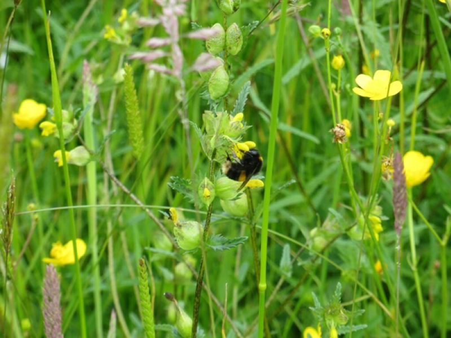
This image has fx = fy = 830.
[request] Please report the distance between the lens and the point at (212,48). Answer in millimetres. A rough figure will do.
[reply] Roughly 345 millimeters
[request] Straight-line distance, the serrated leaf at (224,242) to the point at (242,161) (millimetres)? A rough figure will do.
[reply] Roughly 34 millimeters
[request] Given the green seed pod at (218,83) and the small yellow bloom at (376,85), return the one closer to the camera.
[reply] The green seed pod
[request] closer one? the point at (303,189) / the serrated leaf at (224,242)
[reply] The serrated leaf at (224,242)
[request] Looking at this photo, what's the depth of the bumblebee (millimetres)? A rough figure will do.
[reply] Roughly 333 millimeters
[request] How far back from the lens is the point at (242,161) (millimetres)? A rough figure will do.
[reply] Roughly 333 millimeters
